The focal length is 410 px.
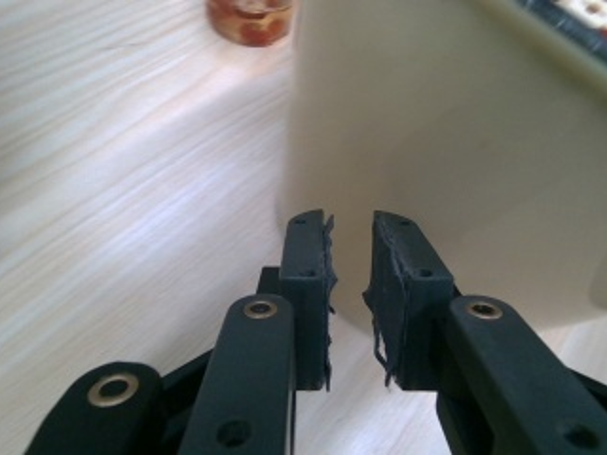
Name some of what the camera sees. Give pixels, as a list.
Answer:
- pot wall (484,171)

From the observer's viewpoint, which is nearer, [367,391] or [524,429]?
[524,429]

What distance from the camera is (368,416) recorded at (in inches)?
5.88

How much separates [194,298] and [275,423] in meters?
0.12

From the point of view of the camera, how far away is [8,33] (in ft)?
0.67

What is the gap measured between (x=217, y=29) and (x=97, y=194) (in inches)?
4.79

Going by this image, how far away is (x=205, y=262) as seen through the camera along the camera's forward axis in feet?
0.54

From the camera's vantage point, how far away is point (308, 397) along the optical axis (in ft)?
0.49

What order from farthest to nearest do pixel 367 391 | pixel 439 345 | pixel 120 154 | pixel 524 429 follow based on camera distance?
pixel 120 154 > pixel 367 391 > pixel 439 345 > pixel 524 429

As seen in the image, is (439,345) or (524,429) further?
(439,345)

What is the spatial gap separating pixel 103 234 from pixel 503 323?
5.81 inches

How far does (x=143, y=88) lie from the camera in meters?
0.20

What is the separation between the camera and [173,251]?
16.5 cm

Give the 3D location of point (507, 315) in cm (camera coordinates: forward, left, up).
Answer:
(6.9, -3.5, -1.5)

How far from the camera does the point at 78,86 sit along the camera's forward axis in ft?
0.64

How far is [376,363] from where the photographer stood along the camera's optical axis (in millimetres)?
160

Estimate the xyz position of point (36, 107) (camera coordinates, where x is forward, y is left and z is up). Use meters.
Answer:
(0.186, 0.119, 0.054)

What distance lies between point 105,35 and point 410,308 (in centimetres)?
21.9
